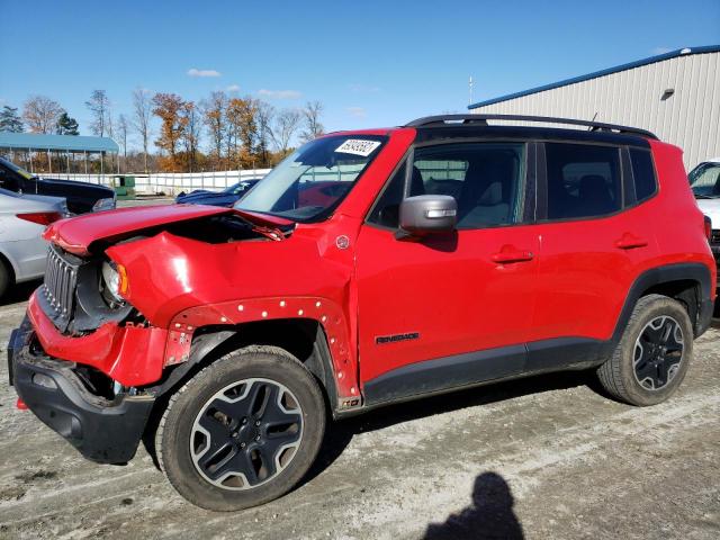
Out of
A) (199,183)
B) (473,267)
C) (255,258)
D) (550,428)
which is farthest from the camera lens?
(199,183)

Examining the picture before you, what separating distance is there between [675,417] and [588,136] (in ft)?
6.67

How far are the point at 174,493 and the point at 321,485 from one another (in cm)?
75

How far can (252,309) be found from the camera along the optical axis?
2492 millimetres

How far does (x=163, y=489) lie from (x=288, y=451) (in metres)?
0.71

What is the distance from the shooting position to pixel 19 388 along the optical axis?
260cm

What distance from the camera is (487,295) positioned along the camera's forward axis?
317cm

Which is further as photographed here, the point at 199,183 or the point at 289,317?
the point at 199,183

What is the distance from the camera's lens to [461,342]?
315 cm

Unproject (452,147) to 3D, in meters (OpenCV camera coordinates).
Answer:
(0.54, -0.71, 3.26)

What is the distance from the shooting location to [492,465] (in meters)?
3.21

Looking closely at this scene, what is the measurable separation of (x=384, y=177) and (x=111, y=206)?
16.6ft

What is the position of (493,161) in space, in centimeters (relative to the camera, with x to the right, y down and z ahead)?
(81, -66, 340)

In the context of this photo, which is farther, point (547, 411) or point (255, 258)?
point (547, 411)

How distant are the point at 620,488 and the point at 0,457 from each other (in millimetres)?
3453

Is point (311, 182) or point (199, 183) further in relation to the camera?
point (199, 183)

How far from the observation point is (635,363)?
3904 millimetres

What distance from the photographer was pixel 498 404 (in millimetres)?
4070

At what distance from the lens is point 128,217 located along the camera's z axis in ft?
9.13

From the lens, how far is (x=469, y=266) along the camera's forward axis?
121 inches

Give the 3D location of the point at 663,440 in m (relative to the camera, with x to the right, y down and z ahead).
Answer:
(1.92, 1.08, 3.54)

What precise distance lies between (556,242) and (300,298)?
5.53ft

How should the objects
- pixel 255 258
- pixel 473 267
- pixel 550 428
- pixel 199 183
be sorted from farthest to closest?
1. pixel 199 183
2. pixel 550 428
3. pixel 473 267
4. pixel 255 258
